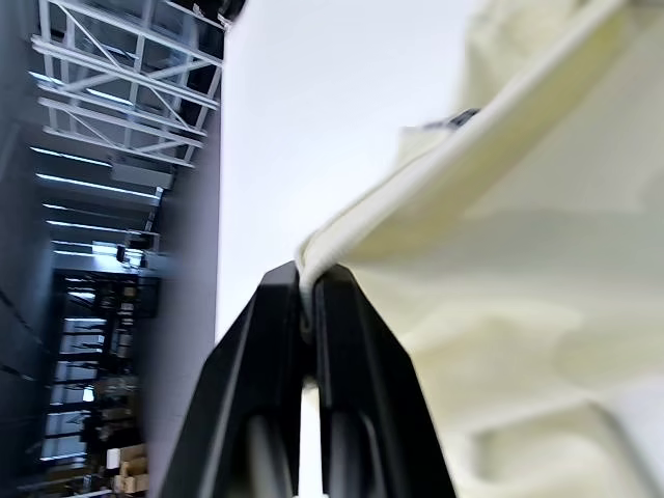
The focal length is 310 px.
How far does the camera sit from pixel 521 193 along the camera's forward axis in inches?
6.44

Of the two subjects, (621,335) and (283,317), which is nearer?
(283,317)

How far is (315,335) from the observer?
0.236ft

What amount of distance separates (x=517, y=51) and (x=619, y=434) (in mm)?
202

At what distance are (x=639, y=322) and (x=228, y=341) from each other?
0.166 m

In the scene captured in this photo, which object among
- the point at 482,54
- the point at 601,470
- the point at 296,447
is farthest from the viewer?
the point at 482,54

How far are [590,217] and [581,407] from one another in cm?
8.7

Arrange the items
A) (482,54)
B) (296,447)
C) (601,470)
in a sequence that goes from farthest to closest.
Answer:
(482,54) > (601,470) > (296,447)

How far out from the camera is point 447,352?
17.9 cm

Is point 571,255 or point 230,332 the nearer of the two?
point 230,332

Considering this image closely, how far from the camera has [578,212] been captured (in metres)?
0.151

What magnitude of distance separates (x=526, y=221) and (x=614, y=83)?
73mm

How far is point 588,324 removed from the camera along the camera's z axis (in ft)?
0.467

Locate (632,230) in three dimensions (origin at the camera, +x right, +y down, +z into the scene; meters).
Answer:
(0.133, -0.014, 0.138)

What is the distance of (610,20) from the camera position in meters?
0.143

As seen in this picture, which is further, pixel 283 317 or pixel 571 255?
pixel 571 255

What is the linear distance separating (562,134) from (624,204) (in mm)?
44

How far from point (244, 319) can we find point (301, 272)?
0.072 feet

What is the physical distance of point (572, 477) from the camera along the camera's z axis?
135 millimetres

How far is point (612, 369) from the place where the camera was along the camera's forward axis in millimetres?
137

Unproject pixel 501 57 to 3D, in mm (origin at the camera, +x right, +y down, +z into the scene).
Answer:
(103, -124, 189)

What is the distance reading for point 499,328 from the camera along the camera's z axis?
0.540 ft

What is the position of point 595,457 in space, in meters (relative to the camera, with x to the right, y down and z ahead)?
(0.112, 0.083, 0.132)
